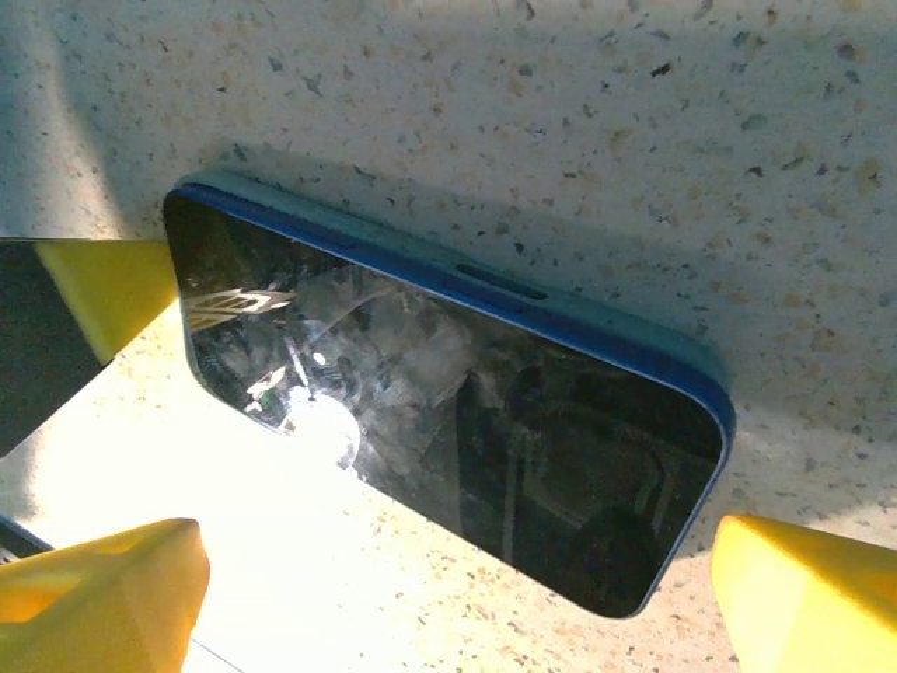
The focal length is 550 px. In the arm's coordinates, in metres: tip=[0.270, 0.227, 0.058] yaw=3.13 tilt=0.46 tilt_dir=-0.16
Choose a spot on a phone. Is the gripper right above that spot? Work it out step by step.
Phone: at (547, 424)
Where the gripper would land: (525, 446)
Error right in the picture ~ 0.004 m
Error up in the picture ~ 0.007 m
Picture right, in the arm's axes = (cos(yaw), sin(yaw)) = (cos(3.13), sin(3.13)) = (-1.000, 0.012)
Picture up, in the arm's axes = (-sin(yaw), cos(yaw)) = (-0.012, -1.000)
Move = error right * picture right + error up * picture up = 0.004 * (-1.000, 0.012) + 0.007 * (-0.012, -1.000) = (-0.004, -0.007) m
Goal = tip + move = (0.270, 0.227) + (-0.004, -0.007) = (0.266, 0.220) m
Length of the move = sqrt((-0.004)**2 + (-0.007)**2) = 0.008 m
Lined up (within 0.02 m)? 0.008 < 0.02, so yes
